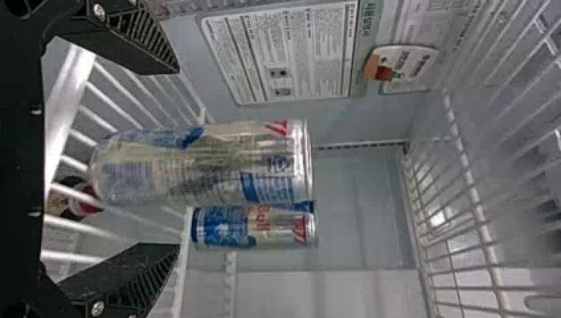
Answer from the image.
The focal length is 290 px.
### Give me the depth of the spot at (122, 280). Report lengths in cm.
12.0 cm.

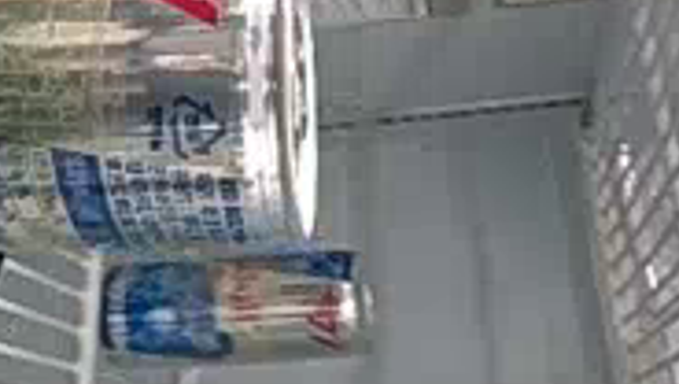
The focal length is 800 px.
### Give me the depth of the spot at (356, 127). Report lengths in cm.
57.8 cm.

